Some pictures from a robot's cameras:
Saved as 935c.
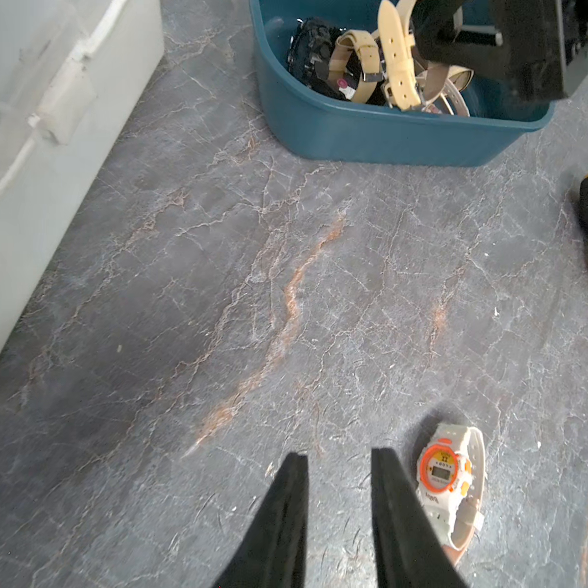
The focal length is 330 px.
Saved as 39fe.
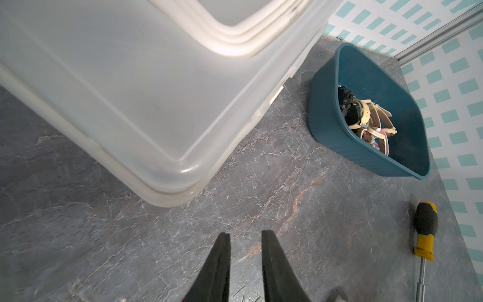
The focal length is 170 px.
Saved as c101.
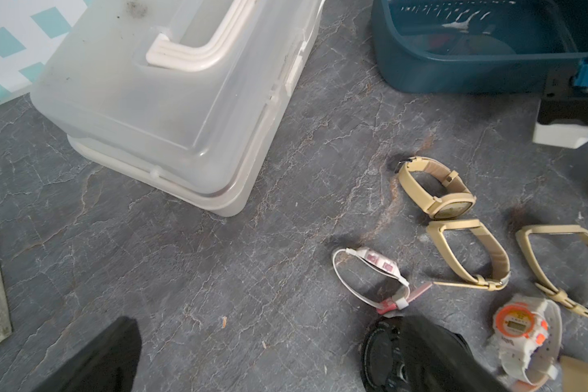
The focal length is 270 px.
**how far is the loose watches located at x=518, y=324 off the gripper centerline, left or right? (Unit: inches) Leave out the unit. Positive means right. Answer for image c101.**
+7.8

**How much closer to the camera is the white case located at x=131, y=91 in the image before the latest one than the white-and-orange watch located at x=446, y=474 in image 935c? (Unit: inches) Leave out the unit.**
5.1

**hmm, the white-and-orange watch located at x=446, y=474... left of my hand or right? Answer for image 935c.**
right

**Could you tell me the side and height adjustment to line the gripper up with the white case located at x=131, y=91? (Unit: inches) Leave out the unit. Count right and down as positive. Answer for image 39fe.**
-1.6, -3.0

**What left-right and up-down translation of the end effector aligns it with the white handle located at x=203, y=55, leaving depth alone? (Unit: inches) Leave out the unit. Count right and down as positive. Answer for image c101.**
-1.6, -3.0

